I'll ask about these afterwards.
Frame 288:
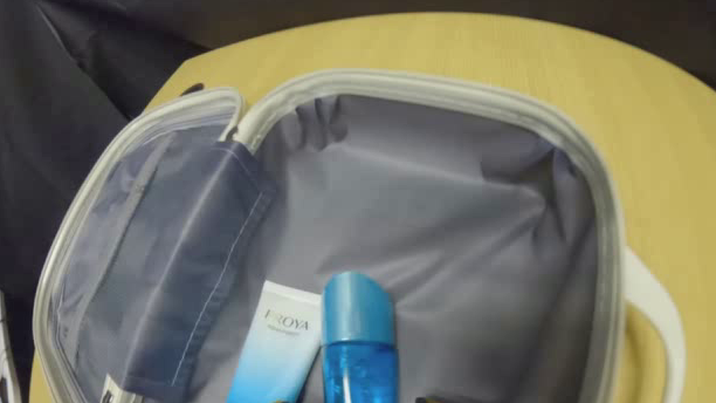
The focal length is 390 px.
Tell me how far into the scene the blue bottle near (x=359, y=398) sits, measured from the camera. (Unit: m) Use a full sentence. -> The distance from the camera to the blue bottle near (x=359, y=398) comes out to 0.131 m.
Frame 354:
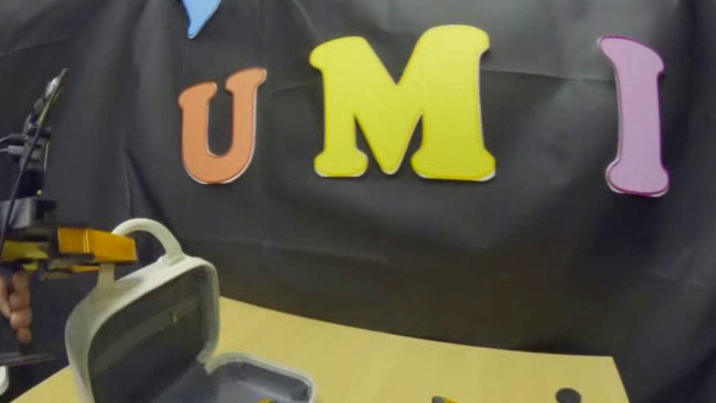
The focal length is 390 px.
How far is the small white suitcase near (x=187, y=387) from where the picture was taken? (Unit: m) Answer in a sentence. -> Relative to the camera, the small white suitcase near (x=187, y=387) sits at a depth of 0.462 m.
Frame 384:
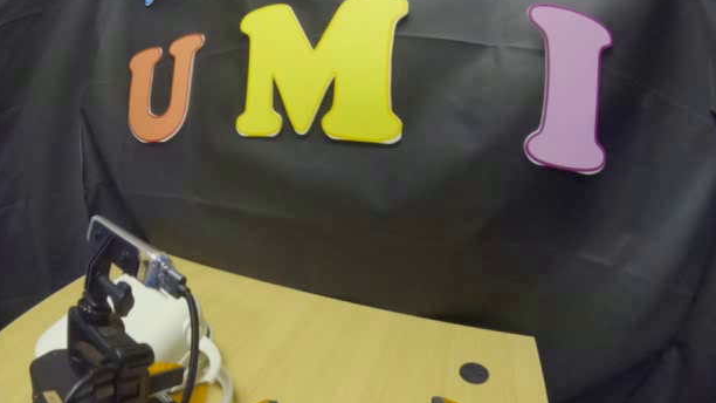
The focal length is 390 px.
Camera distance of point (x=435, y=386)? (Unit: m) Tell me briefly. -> The camera sees point (x=435, y=386) at a depth of 0.540 m.
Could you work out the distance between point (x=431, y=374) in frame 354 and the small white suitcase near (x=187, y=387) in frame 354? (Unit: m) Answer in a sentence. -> The actual distance between point (x=431, y=374) in frame 354 and the small white suitcase near (x=187, y=387) in frame 354 is close to 0.424 m.
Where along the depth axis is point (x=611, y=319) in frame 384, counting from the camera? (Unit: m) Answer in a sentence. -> The distance from the camera to point (x=611, y=319) in frame 384 is 0.637 m.
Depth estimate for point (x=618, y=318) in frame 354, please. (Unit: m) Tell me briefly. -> Point (x=618, y=318) in frame 354 sits 0.588 m from the camera.
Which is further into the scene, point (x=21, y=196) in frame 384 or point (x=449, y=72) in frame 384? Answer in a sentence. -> Between point (x=449, y=72) in frame 384 and point (x=21, y=196) in frame 384, the one that lies farther from the camera is point (x=21, y=196) in frame 384.
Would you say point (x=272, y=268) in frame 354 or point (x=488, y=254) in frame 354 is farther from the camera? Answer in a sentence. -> Out of point (x=272, y=268) in frame 354 and point (x=488, y=254) in frame 354, the one further from the camera is point (x=272, y=268) in frame 354.
